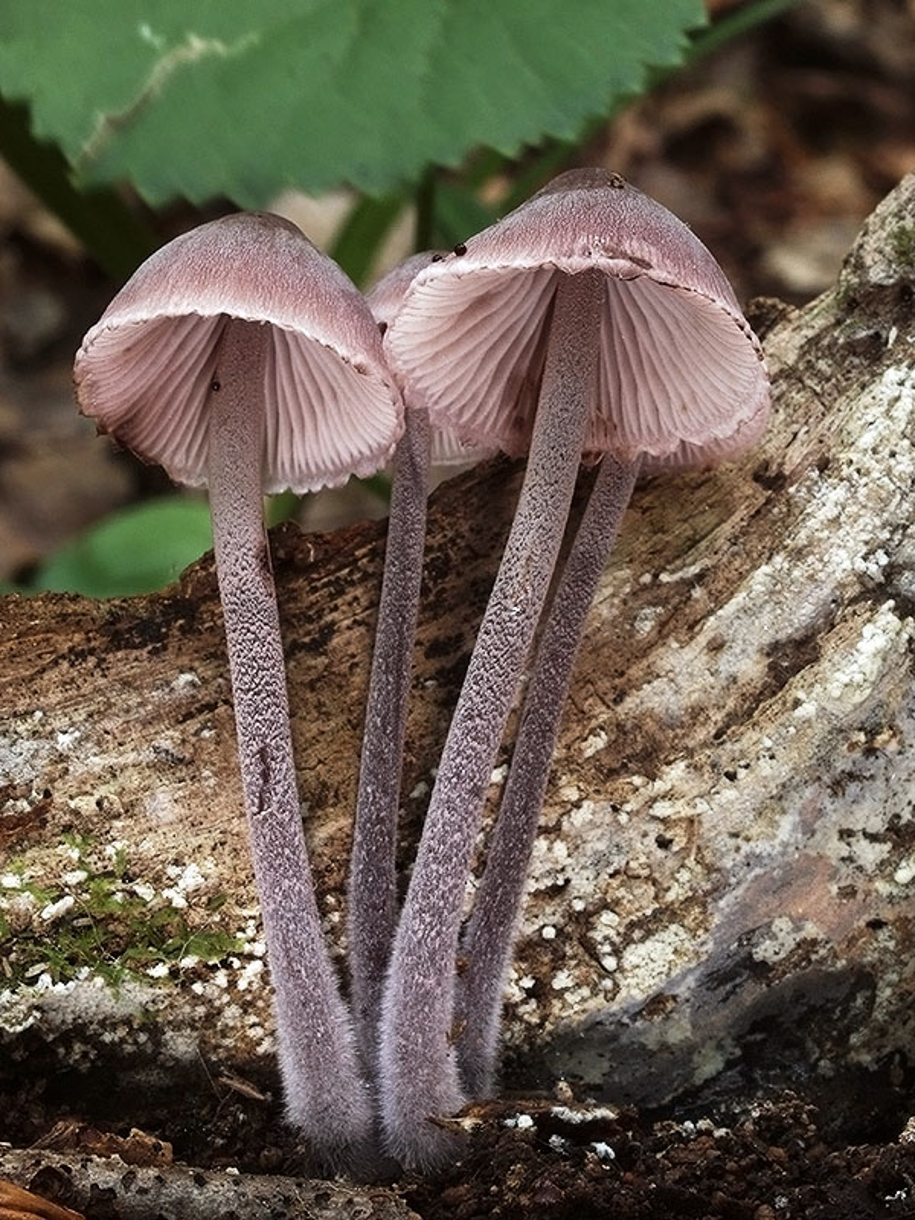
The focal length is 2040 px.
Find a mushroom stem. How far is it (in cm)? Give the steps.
Location: (478, 746)
Endpoints: (392, 1149), (587, 276)
Size in pixels = √((587 − 392)² + (1149 − 276)²) = 895 px
Physical size ≈ 5.8 cm
Depth = focal length × physical size / size in pixels = 2040 × 5.8 / 895 = 13.2 cm
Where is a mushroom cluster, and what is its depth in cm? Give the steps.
Location: (410, 392)
Endpoints: (357, 1170), (456, 247)
Size in pixels = √((456 − 357)² + (1170 − 247)²) = 928 px
Physical size ≈ 6.2 cm
Depth = focal length × physical size / size in pixels = 2040 × 6.2 / 928 = 13.6 cm
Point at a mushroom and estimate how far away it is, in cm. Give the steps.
Location: (563, 391)
Endpoints: (395, 1153), (616, 177)
Size in pixels = √((616 − 395)² + (1153 − 177)²) = 1001 px
Physical size ≈ 6.5 cm
Depth = focal length × physical size / size in pixels = 2040 × 6.5 / 1001 = 13.2 cm
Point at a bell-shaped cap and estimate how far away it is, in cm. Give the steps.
Location: (645, 328)
Endpoints: (404, 298), (761, 359)
Size in pixels = √((761 − 404)² + (359 − 298)²) = 362 px
Physical size ≈ 2.4 cm
Depth = focal length × physical size / size in pixels = 2040 × 2.4 / 362 = 13.5 cm
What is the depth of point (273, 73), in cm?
10.3
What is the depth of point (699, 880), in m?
0.138
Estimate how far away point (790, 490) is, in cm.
14.2
